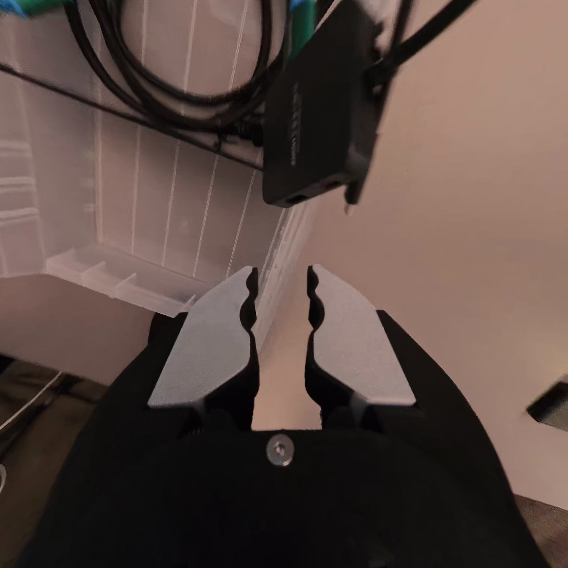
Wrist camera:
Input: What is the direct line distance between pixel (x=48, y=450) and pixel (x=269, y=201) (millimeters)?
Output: 460 millimeters
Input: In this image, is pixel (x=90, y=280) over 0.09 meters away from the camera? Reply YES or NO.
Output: YES
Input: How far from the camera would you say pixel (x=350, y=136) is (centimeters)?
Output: 8.5 centimeters
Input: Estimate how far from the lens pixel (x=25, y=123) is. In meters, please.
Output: 0.166 meters
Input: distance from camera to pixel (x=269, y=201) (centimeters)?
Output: 13.1 centimeters
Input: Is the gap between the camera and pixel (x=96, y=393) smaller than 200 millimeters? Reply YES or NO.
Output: NO
